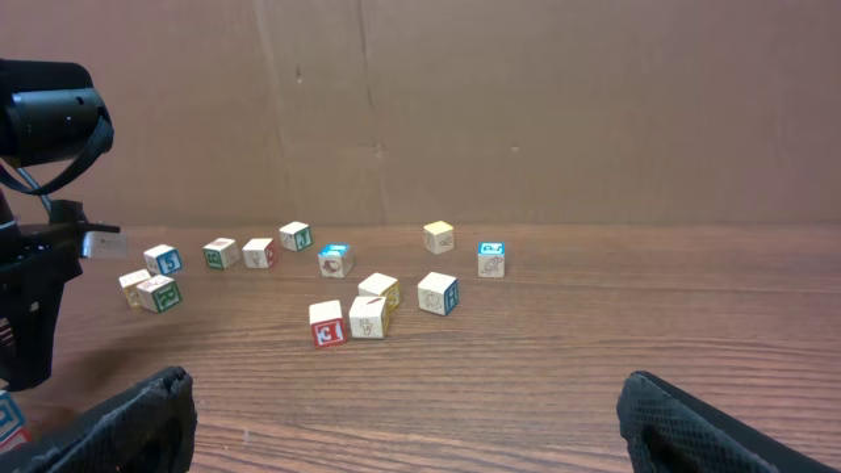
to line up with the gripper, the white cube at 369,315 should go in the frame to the right.
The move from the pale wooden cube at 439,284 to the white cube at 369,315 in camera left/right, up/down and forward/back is 7 centimeters left, 2 centimeters down and 4 centimeters back.
